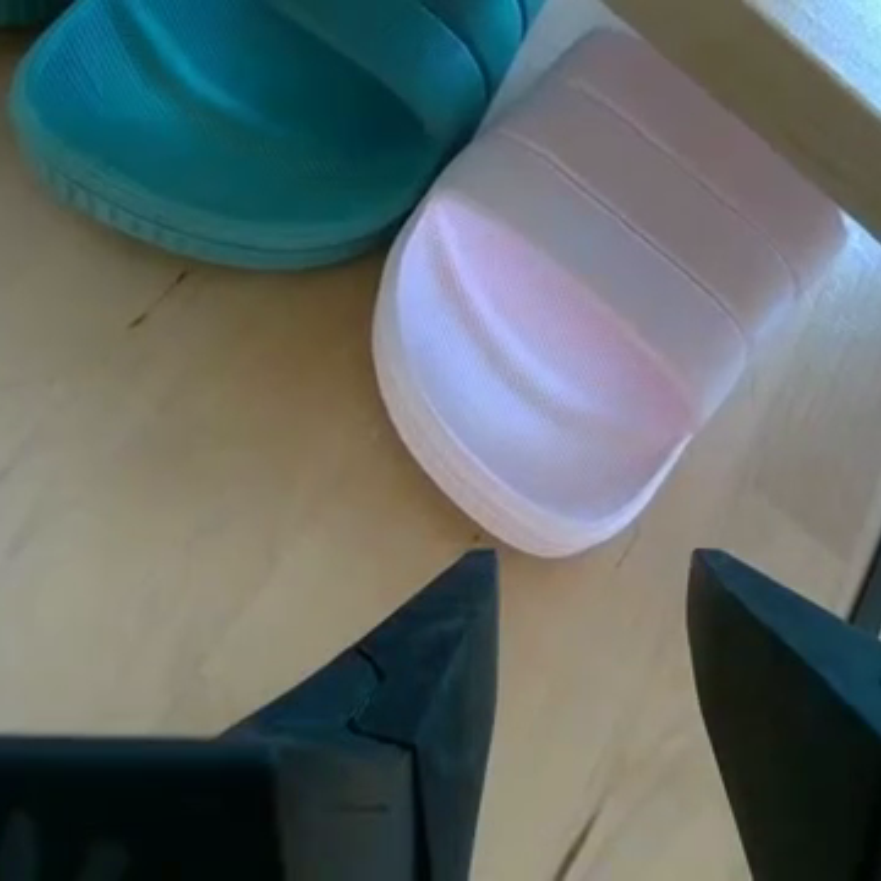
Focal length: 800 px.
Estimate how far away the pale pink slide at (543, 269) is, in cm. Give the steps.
Real size ≈ 8.9 cm
Edge pixels: (433, 186), (720, 403)
Apparent size = √((720 - 433)² + (403 - 186)²) = 360 px
Distance = focal length × real size / apparent size = 800 × 8.9 / 360 = 19.8 cm
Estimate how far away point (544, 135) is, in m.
0.20
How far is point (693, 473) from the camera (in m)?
0.24
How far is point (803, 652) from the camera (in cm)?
7.4
